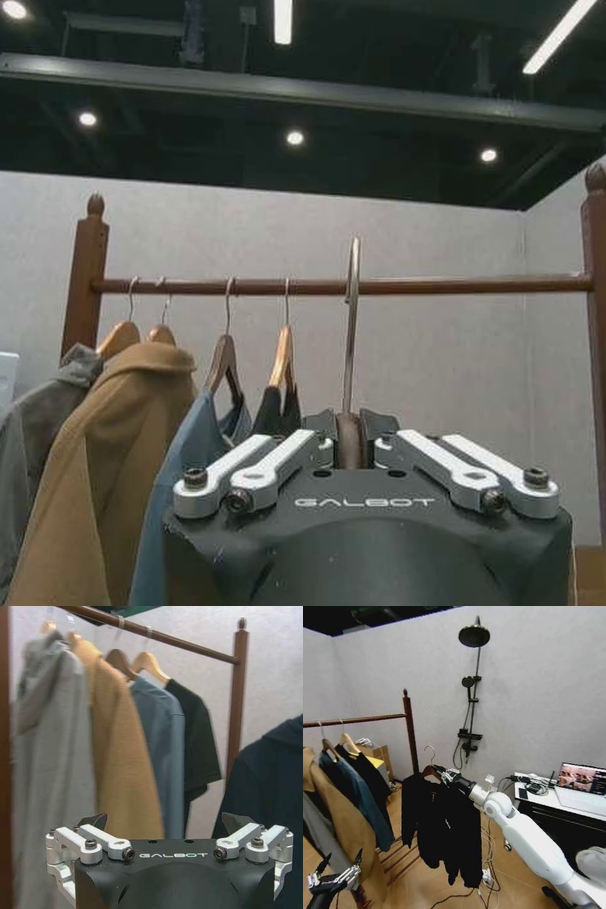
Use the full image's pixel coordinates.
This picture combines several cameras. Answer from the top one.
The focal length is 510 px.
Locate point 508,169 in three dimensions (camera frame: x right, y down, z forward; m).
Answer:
(2.299, -1.491, 5.566)

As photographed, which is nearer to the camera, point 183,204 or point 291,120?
point 183,204

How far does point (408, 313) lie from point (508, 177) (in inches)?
154.27

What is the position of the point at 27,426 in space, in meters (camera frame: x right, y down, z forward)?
(-0.309, 0.139, 0.578)

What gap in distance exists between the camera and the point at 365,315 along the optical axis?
2.309 meters

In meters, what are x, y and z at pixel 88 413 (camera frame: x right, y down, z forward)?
(-0.234, 0.121, 0.562)

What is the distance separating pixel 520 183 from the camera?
529.8 centimetres

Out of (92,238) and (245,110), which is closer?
(92,238)

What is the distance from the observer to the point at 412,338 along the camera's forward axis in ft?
7.765

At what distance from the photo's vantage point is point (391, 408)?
228.4 centimetres

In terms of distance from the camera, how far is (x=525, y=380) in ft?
7.629

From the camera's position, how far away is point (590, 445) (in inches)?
69.18

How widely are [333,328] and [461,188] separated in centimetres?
444.1

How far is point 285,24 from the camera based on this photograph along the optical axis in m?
3.564

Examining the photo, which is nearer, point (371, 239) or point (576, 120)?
point (371, 239)

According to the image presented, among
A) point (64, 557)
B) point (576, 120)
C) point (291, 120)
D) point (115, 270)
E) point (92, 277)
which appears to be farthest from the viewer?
point (291, 120)

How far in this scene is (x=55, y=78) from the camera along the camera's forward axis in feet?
12.880

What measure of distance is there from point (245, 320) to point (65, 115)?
4044 millimetres

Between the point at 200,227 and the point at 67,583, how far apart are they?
6.686 feet

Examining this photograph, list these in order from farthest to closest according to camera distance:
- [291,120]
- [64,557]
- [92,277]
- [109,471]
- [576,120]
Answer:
1. [291,120]
2. [576,120]
3. [92,277]
4. [109,471]
5. [64,557]

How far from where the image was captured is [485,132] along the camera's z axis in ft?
15.806

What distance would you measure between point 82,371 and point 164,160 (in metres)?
5.690

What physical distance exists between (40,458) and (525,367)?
2.205m
